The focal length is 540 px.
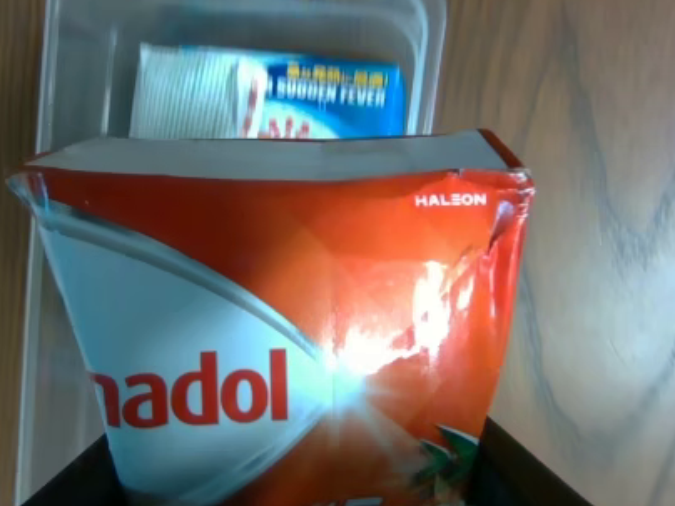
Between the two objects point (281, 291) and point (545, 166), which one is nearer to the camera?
point (281, 291)

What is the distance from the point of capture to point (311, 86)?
0.729 feet

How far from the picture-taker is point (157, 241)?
0.211ft

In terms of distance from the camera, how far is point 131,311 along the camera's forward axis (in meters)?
0.065

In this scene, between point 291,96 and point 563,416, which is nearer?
point 291,96

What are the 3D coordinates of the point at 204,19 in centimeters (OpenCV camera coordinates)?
(-6.7, -11.8, 26.6)

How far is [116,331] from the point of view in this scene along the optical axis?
6.6 centimetres

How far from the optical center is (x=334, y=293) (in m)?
0.069

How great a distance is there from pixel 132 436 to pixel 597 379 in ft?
0.791

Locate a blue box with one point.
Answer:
(271, 91)

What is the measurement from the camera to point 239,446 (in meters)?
0.071

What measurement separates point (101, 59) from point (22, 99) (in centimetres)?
5.4

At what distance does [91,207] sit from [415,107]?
0.699 ft

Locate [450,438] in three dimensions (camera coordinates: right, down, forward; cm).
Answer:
(1.5, 2.6, 7.7)

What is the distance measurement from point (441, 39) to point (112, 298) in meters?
0.225

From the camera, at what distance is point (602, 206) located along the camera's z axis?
0.818ft

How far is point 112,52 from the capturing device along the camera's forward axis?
0.276 meters

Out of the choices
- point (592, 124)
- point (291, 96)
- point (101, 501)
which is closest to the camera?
point (101, 501)
